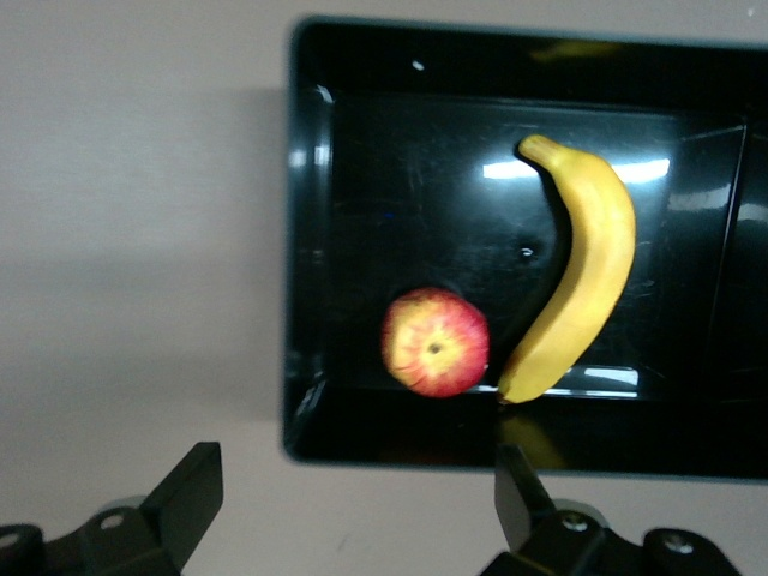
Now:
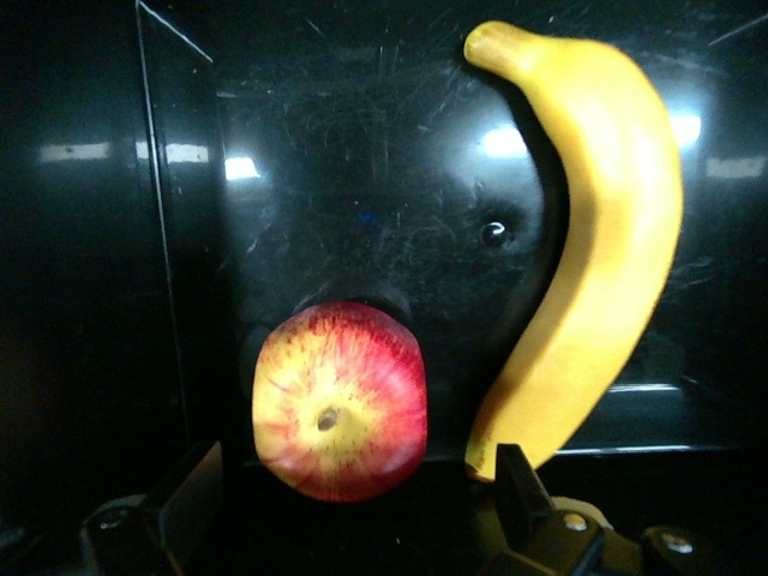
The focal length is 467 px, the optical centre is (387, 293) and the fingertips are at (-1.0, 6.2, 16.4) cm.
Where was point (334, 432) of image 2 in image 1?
[439, 355]
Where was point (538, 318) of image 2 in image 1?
[548, 307]
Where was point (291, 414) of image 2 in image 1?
[417, 343]
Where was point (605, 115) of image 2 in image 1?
[596, 197]
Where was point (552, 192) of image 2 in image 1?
[561, 233]
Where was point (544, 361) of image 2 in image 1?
[551, 330]
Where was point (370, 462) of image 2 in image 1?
[455, 374]
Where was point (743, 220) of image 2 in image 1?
[674, 260]
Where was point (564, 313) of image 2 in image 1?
[564, 305]
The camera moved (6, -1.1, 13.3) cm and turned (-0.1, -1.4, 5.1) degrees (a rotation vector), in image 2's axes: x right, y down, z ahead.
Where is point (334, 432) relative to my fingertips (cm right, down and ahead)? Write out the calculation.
Same point in image 1: (439, 355)
Lens distortion: small
Without the rotation = (439, 355) rotated by (0.1, 1.4, -5.1) degrees = (456, 349)
Disparity in x = 456 − 334 = 122 px
Pixels from centre = 456 − 387 = 69 px
Depth = (focal length × move right − pixels from centre × move ahead) / disparity = (467 × 6 − 69 × 13.3) / 122 = (2802 − 917.7) / 122 = 1884.3 / 122 = 15.4 cm
Right of the camera = (x − centre x) × depth / focal length = (334 − 387) × 15.4 / 467 = -1.7 cm
Down from the camera = (y − centre y) × depth / focal length = (432 − 293) × 15.4 / 467 = 4.6 cm
Offset = (right, down, depth) − fingertips = (-1.7, 4.6, 15.4) − (-1.0, 6.2, 16.4) = (-0.7, -1.6, -1.0) cm
Between the fingers? maybe
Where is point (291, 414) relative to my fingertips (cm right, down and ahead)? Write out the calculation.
Same point in image 1: (417, 343)
Lens distortion: small
Without the rotation = (417, 343) rotated by (0.1, 1.4, -5.1) degrees = (433, 339)
Disparity in x = 433 − 291 = 142 px
Pixels from centre = 433 − 387 = 46 px
Depth = (focal length × move right − pixels from centre × move ahead) / disparity = (467 × 6 − 46 × 13.3) / 142 = (2802 − 611.8) / 142 = 2190.2 / 142 = 15.4 cm
Right of the camera = (x − centre x) × depth / focal length = (291 − 387) × 15.4 / 467 = -3.2 cm
Down from the camera = (y − centre y) × depth / focal length = (414 − 293) × 15.4 / 467 = 4.0 cm
Offset = (right, down, depth) − fingertips = (-3.2, 4.0, 15.4) − (-1.0, 6.2, 16.4) = (-2.2, -2.2, -1.0) cm
Between the fingers? no
